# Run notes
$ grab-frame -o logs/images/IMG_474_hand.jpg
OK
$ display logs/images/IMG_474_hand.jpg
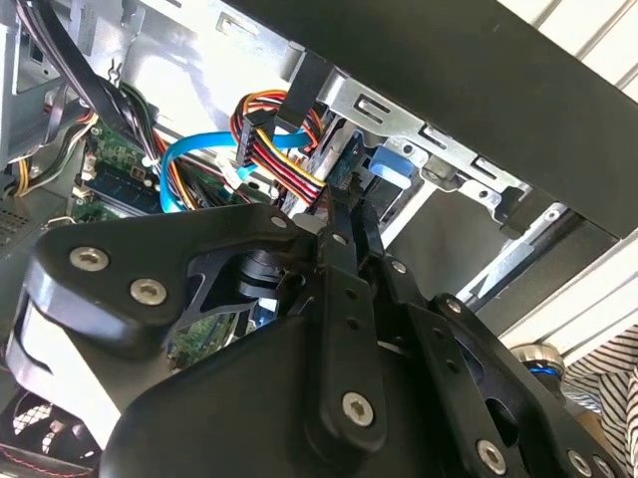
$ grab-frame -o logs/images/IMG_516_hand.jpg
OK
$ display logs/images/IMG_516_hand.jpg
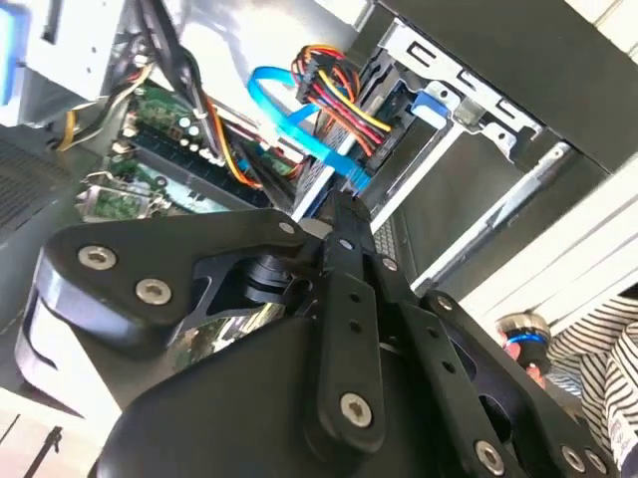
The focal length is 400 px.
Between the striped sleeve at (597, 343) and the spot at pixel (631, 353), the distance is 5 cm.
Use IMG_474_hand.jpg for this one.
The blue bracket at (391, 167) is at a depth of 15 cm.
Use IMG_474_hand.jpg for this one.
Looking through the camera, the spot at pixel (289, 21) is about 11 cm away.
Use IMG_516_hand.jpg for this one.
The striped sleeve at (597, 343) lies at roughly 67 cm from the camera.
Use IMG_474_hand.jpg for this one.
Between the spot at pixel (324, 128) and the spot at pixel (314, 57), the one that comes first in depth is the spot at pixel (314, 57).
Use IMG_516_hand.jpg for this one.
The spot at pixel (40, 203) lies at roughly 30 cm from the camera.
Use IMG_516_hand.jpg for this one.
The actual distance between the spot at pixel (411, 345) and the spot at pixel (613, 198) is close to 40 cm.
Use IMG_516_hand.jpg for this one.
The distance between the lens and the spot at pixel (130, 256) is 8 cm.
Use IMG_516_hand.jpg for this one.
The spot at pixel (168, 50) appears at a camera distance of 21 cm.
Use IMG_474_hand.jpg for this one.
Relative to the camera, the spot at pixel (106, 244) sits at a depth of 8 cm.
